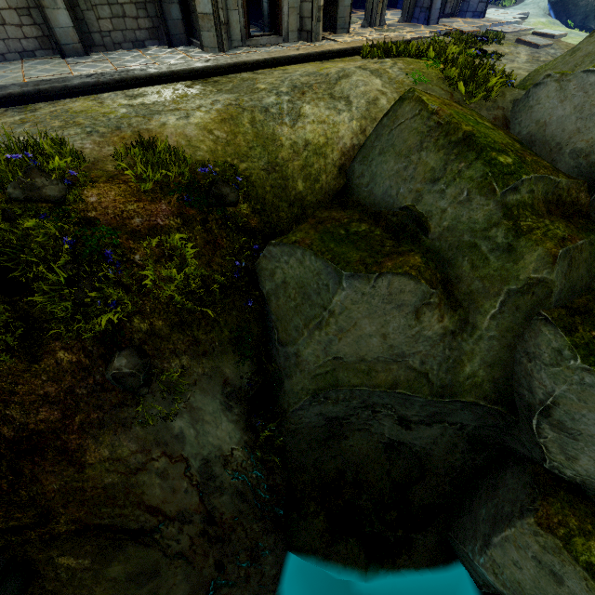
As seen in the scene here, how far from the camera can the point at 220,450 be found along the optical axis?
566 cm

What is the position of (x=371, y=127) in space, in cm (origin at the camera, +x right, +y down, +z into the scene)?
(169, -388, 680)

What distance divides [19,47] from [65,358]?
1043cm

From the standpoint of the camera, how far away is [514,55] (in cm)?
1123

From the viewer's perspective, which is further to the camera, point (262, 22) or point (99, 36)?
point (262, 22)

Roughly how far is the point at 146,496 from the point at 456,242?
263 inches

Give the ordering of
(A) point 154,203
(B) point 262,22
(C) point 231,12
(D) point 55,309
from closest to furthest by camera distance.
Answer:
(D) point 55,309 < (A) point 154,203 < (C) point 231,12 < (B) point 262,22

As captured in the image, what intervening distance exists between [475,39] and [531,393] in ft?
45.1

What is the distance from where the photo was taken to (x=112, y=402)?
15.1 feet

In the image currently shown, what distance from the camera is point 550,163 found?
5637 mm

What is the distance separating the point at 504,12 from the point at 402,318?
21.9 meters

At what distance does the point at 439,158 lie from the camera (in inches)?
198

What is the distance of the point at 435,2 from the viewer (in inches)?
504

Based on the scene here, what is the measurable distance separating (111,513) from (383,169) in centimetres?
763

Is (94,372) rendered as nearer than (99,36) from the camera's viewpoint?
Yes

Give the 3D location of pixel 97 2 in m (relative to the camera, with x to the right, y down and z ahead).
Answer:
(-6.05, -8.91, 8.98)

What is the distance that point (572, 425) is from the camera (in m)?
4.27

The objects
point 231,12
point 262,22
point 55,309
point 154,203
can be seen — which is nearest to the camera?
point 55,309

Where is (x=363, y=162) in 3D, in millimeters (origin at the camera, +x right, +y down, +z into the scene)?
(1412, -2874, 6320)

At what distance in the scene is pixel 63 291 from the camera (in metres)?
4.41

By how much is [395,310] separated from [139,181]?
15.7ft

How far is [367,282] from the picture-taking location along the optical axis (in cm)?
477
